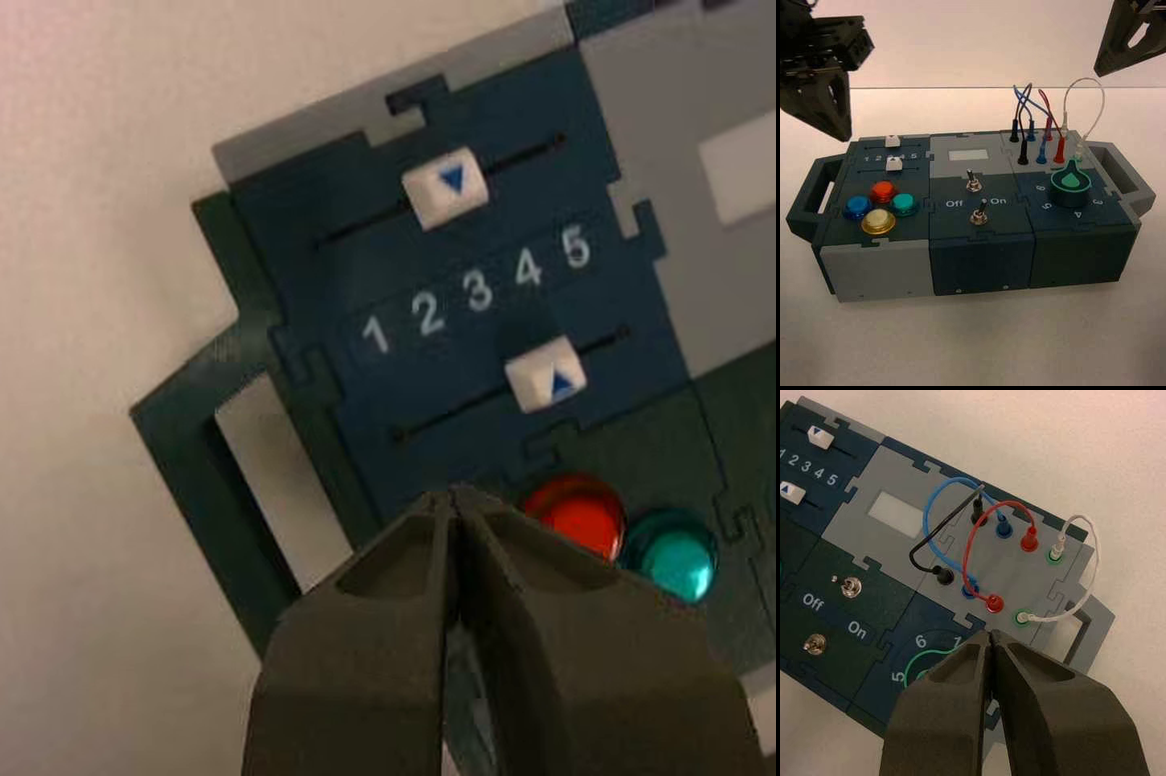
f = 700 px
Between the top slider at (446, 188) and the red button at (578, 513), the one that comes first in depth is the top slider.
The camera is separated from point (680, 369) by 20 cm.
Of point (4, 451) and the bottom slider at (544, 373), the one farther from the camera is point (4, 451).
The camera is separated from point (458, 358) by 19 cm.
